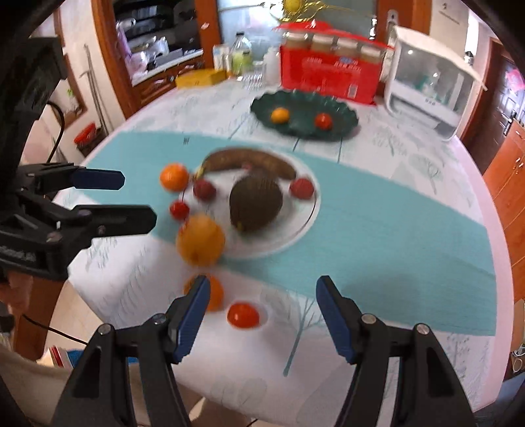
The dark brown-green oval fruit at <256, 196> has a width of 5.7 cm.
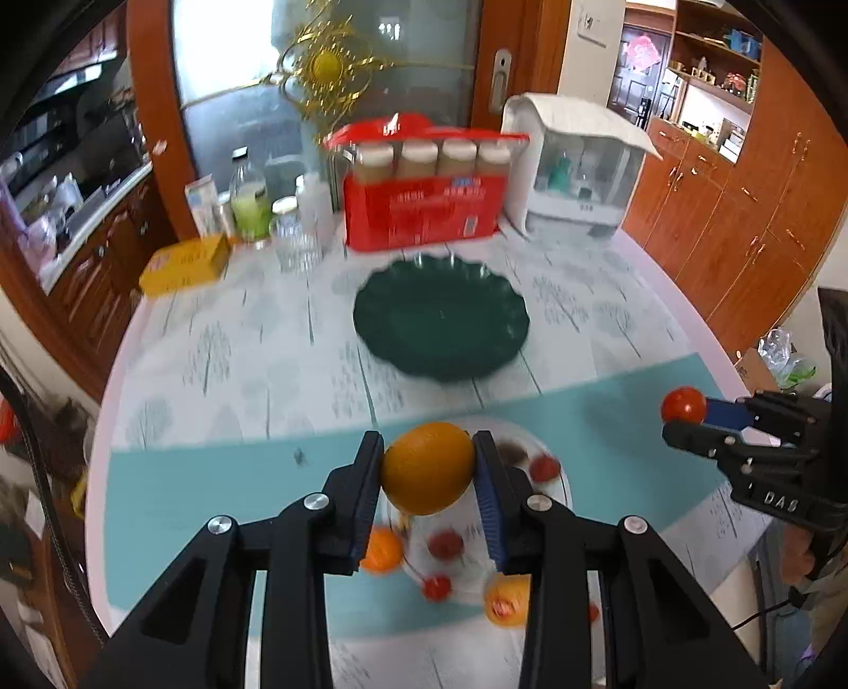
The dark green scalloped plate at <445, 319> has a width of 23.9 cm.
